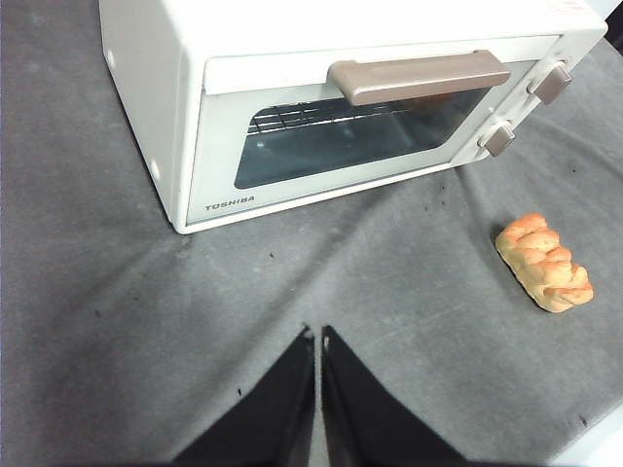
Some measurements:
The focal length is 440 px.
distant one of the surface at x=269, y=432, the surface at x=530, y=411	The surface at x=530, y=411.
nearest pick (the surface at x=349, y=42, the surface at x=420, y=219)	The surface at x=349, y=42.
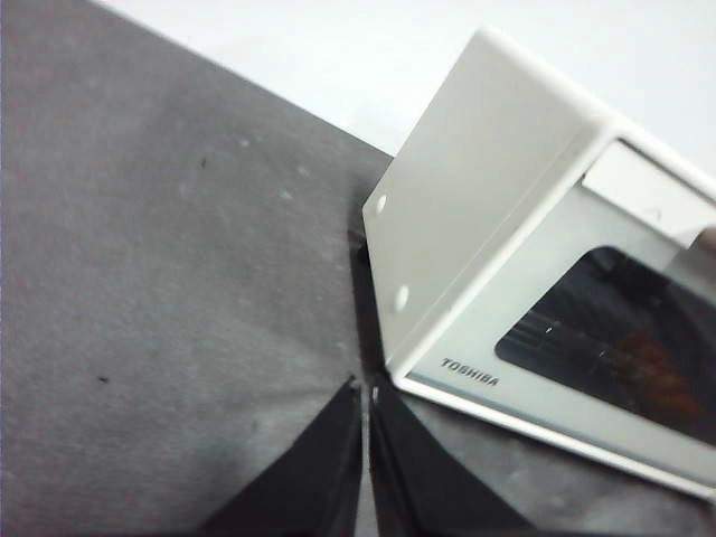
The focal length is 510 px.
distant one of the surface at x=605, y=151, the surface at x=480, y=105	The surface at x=480, y=105.
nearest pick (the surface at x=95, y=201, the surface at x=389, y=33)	The surface at x=95, y=201.
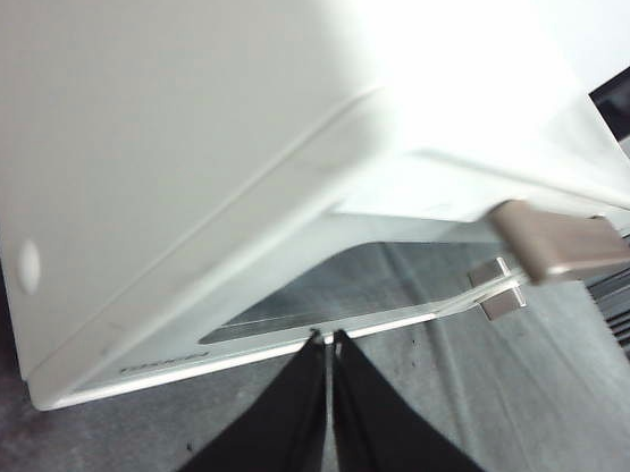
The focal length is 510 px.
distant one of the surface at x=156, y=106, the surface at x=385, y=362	The surface at x=385, y=362.
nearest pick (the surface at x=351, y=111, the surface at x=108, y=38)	The surface at x=351, y=111.
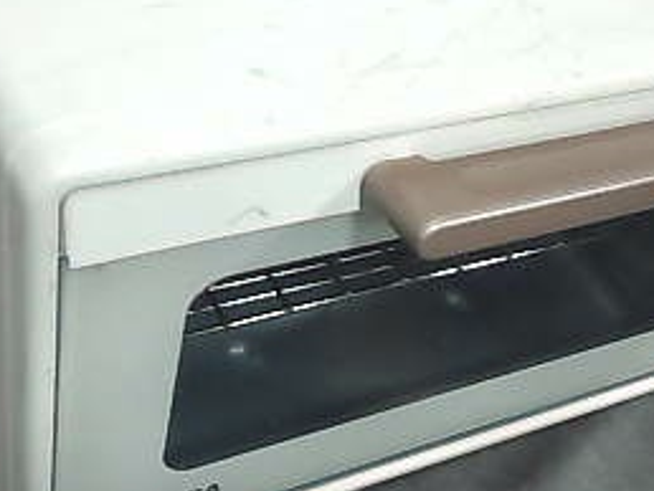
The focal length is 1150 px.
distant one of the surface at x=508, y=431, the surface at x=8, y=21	The surface at x=508, y=431.
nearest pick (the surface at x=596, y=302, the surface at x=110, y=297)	The surface at x=110, y=297.
